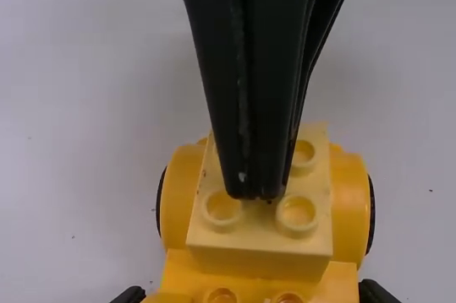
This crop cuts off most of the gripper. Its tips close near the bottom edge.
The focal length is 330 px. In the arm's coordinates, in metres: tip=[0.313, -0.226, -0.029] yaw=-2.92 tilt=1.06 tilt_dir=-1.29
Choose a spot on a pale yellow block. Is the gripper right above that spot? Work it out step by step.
Pale yellow block: at (262, 240)
Going straight down, the gripper lands at: (250, 302)
Error right in the picture ≈ 0.006 m
Error up in the picture ≈ 0.005 m
Picture right, in the arm's axes = (cos(yaw), sin(yaw)) = (cos(-2.92), sin(-2.92)) = (-0.976, -0.220)
Picture up, in the arm's axes = (-sin(yaw), cos(yaw)) = (0.220, -0.976)
Move = error right × picture right + error up × picture up = 0.006 × (-0.976, -0.220) + 0.005 × (0.220, -0.976) = (-0.005, -0.006) m
Goal = tip + move = (0.313, -0.226) + (-0.005, -0.006) = (0.308, -0.232) m
Length of the move = √((-0.005)² + (-0.006)²) = 0.008 m
Lined up (within 0.02 m)? 0.008 < 0.02, so yes
